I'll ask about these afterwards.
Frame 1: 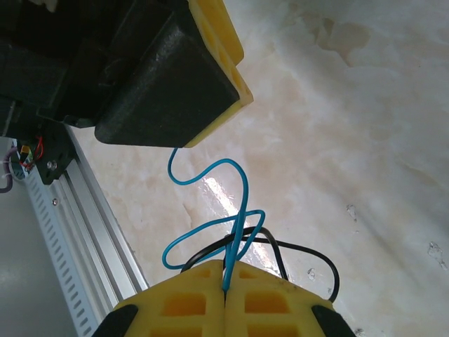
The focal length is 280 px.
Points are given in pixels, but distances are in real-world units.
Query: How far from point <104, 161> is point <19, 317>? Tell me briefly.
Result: Around 26.1 centimeters.
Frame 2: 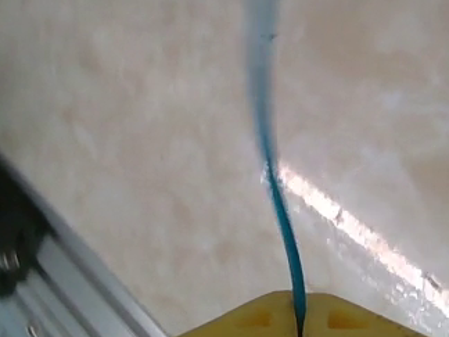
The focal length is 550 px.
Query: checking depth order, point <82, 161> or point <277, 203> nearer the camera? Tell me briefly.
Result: Point <277, 203> is nearer the lens.
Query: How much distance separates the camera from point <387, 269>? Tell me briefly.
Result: I'd say 24.2 centimeters.
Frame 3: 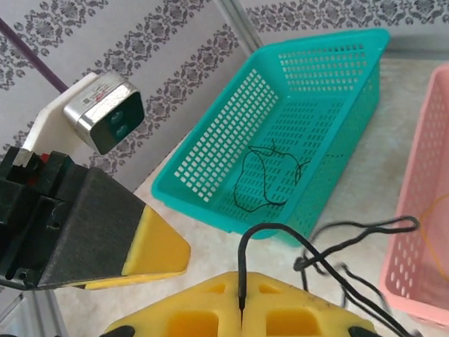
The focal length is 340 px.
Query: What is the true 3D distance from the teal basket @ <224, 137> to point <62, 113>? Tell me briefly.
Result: Roughly 40.3 centimeters in a straight line.
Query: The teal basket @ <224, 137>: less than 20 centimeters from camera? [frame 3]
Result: no
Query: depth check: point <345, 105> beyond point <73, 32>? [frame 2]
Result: no
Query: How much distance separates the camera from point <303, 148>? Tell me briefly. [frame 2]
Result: Around 26.1 centimeters.
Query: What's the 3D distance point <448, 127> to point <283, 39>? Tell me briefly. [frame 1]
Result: It's about 13.5 centimeters.
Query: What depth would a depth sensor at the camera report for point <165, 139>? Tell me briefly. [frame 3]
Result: Point <165, 139> sits about 84.3 centimeters away.
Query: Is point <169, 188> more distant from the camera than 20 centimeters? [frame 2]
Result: yes
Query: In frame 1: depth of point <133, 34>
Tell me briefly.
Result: Close to 7.8 centimeters.
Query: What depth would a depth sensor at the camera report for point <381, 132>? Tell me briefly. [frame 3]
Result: 48.2 centimeters, roughly.
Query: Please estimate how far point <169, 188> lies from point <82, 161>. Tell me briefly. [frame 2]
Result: Looks like 7.3 centimeters.
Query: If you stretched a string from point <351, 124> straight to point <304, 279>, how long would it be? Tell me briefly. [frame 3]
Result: The distance is about 21.0 centimeters.
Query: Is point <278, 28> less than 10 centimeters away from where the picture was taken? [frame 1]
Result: no
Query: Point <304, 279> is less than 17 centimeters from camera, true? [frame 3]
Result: no
